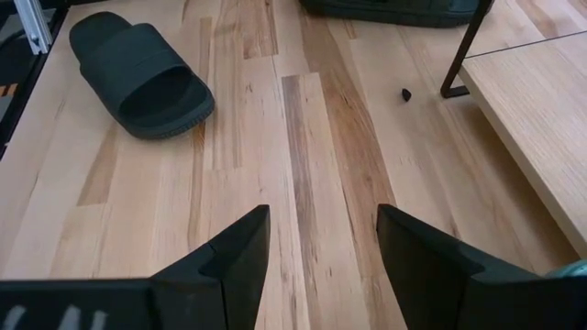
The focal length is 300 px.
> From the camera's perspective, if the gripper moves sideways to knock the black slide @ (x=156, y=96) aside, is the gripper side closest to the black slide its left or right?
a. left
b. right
a.
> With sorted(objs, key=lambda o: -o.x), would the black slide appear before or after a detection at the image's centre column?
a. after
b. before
a.
